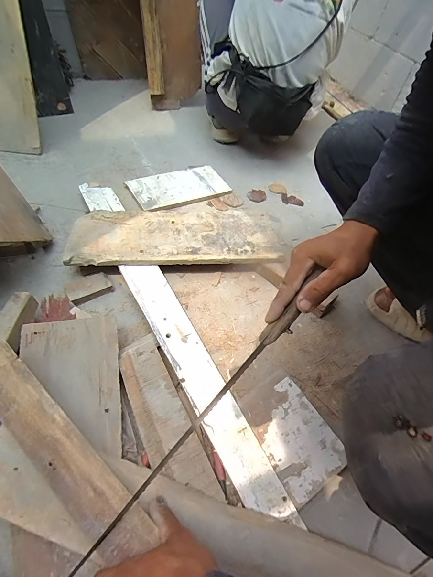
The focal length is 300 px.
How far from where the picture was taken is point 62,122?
112.6 centimetres

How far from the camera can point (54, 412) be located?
38.0 cm

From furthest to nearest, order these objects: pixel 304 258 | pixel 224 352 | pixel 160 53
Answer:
pixel 160 53
pixel 224 352
pixel 304 258

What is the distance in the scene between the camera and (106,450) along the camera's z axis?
410 millimetres

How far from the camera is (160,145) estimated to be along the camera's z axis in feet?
3.455

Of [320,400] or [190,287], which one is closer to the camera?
[320,400]

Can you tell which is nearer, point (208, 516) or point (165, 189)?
point (208, 516)

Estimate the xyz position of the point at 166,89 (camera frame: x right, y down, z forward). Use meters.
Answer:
(-0.190, -0.759, 1.143)

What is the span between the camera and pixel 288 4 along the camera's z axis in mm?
713

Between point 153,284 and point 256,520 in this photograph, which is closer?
point 256,520

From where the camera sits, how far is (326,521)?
16.58 inches

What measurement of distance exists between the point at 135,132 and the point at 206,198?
17.49 inches

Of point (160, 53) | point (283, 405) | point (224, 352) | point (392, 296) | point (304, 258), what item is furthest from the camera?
point (160, 53)

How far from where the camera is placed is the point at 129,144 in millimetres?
1008

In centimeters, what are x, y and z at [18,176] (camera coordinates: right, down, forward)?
(-54.6, -30.8, 82.9)

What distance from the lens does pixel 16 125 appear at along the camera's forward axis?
89.5cm

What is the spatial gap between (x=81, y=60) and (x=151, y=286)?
1.129 metres

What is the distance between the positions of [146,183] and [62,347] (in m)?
0.556

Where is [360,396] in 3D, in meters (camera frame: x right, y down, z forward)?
(0.101, 0.076, 0.211)

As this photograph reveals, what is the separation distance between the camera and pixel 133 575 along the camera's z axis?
11.26 inches

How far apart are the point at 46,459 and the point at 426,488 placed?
37.7 centimetres

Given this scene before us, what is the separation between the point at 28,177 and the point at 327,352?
90.0 centimetres

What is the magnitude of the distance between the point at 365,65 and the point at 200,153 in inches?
37.73
